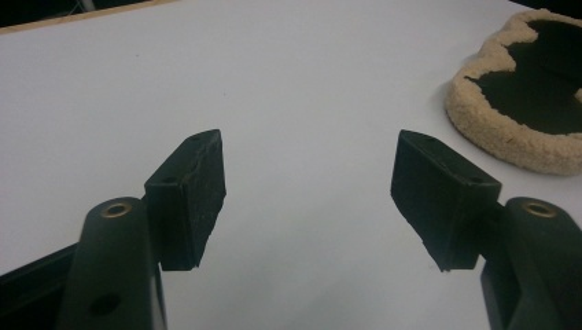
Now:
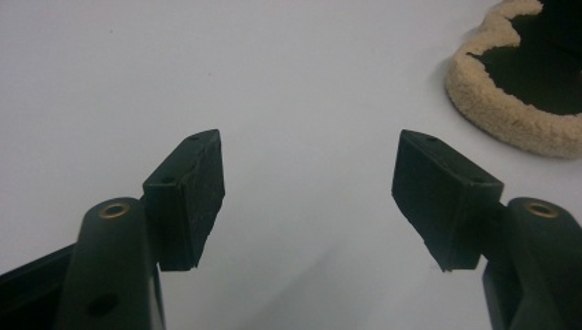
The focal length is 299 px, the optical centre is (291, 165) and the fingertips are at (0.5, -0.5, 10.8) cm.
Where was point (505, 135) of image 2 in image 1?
[501, 152]
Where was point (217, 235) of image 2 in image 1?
[218, 236]
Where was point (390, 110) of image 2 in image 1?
[391, 129]
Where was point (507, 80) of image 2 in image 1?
[502, 102]
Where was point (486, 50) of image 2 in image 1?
[483, 74]
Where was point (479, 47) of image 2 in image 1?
[476, 71]
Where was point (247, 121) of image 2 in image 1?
[253, 133]
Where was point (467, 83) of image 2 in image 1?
[464, 104]
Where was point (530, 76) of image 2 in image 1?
[524, 98]
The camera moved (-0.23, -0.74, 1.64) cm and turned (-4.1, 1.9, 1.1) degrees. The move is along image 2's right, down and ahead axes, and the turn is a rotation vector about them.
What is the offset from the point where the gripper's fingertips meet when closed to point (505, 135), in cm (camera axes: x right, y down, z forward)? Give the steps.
Match in image 1: (501, 152)
Lens distortion: small
Without the rotation = (501, 152) rotated by (4.1, -1.9, -1.1) degrees = (487, 127)
Disparity in x = 487 - 505 = -18 px
Pixels from centre = 487 - 291 = 196 px
Depth = (focal length * move right - pixels from centre * move ahead) / disparity = (299 * (-0.23) - 196 * 1.64) / (-18) = (-68.77 - 321.44) / (-18) = -390.21 / (-18) = 21.7 cm
Right of the camera ≈ 15.8 cm
Down from the camera ≈ -2.2 cm
From the fingertips = (right, down, depth) - fingertips = (15.8, -2.2, 21.7) - (0.5, -0.5, 10.8) = (15.3, -1.7, 10.9) cm
Between the fingers? no
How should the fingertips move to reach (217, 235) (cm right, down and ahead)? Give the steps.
Match in image 1: (218, 236)
Lens distortion: small
Without the rotation = (218, 236) rotated by (4.1, -1.9, -1.1) degrees = (210, 216)
Disparity in y = 216 - 235 = -19 px
Pixels from centre = 216 - 165 = 51 px
Depth = (focal length * move down - pixels from centre * move ahead) / disparity = (299 * (-0.74) - 51 * 1.64) / (-19) = (-221.26 - 83.64) / (-19) = -304.9 / (-19) = 16.0 cm
Right of the camera = (x - centre x) * depth / focal length = (217 - 291) * 16.0 / 299 = -4.0 cm
Down from the camera = (y - centre y) * depth / focal length = (235 - 165) * 16.0 / 299 = 3.7 cm
From the fingertips = (right, down, depth) - fingertips = (-4.0, 3.7, 16.0) - (0.5, -0.5, 10.8) = (-4.5, 4.2, 5.2) cm
Between the fingers? no
